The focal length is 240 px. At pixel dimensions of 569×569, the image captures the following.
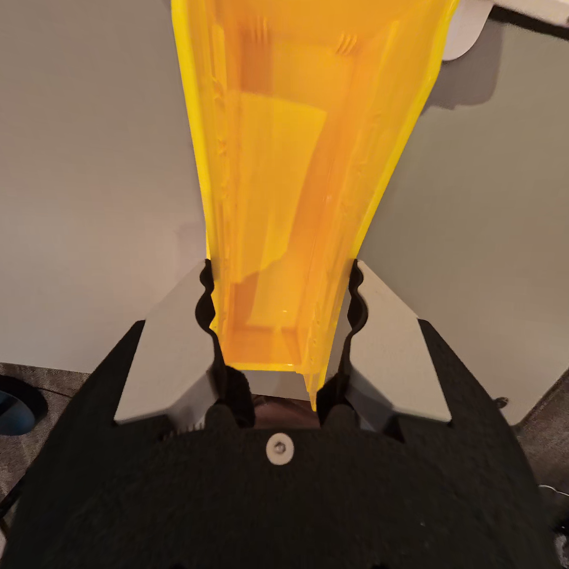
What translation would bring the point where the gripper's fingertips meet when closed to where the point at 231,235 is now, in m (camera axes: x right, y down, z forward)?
(-0.045, -0.027, 0.052)

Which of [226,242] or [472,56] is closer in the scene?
[226,242]

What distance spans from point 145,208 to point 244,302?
0.191 metres

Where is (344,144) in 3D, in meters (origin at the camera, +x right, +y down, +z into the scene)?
(0.046, -0.107, 0.182)

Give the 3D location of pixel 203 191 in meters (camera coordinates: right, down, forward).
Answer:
(-0.042, -0.049, 0.125)

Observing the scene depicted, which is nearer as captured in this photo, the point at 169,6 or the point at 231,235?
the point at 231,235

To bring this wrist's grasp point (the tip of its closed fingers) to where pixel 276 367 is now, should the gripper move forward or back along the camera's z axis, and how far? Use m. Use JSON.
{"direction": "forward", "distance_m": 0.107}

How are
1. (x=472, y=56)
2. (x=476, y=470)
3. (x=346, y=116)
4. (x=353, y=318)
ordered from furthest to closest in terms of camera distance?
1. (x=472, y=56)
2. (x=346, y=116)
3. (x=353, y=318)
4. (x=476, y=470)

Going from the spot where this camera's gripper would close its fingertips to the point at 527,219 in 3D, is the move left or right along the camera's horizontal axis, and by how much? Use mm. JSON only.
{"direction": "right", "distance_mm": 340}

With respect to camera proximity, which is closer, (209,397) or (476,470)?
(476,470)

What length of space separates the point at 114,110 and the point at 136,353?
1.089ft

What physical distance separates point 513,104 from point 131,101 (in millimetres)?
439

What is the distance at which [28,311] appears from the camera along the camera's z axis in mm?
377

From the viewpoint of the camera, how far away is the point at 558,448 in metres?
1.564

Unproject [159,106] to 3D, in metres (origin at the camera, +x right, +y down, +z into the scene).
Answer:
(-0.143, -0.203, 0.273)

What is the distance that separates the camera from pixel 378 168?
0.431ft

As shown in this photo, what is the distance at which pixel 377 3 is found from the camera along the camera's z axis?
123mm

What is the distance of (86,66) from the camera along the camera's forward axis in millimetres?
257

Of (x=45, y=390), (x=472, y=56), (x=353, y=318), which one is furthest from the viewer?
(x=45, y=390)

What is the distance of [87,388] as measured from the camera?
0.214ft

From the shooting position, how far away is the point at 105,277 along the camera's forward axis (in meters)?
0.356

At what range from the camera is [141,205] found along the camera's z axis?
1.038 feet

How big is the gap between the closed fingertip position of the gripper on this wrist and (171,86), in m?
0.266

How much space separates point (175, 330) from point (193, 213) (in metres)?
0.277

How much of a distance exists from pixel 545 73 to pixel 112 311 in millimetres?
641

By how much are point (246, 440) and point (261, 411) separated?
0.528 m

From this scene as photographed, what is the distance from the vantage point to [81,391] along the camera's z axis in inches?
2.54
